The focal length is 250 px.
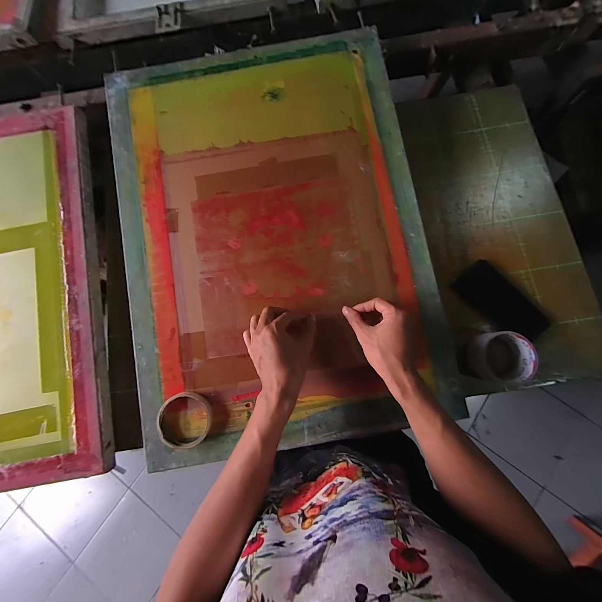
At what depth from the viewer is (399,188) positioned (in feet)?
1.499

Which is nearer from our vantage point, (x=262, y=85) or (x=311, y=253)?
(x=311, y=253)

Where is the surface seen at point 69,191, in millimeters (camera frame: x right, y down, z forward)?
(-447, -211, 488)

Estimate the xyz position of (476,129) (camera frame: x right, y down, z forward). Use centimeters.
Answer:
(37.5, -36.5, 54.0)

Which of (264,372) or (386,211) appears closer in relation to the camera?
(264,372)

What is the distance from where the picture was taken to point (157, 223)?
460 millimetres

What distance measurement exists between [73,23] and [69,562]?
2283mm

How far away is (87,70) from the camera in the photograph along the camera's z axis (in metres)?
0.678

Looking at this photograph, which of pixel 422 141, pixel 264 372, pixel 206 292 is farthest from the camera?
pixel 422 141

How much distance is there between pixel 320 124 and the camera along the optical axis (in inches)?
18.97

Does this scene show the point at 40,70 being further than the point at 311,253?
Yes

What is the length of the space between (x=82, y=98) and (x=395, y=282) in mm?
760

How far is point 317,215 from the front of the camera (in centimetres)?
45.4

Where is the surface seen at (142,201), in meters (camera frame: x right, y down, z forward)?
(-0.295, -0.186, 0.471)

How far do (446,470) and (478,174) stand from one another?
21.61 inches

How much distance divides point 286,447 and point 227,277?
0.304 m

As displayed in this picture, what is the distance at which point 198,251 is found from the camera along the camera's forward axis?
454mm

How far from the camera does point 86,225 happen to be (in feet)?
1.568

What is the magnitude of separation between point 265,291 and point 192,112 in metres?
0.378

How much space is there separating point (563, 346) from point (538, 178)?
0.335 metres

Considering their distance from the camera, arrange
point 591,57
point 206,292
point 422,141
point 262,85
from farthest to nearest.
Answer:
point 591,57, point 422,141, point 262,85, point 206,292

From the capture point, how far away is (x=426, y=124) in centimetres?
55.8

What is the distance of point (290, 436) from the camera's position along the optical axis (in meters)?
0.416
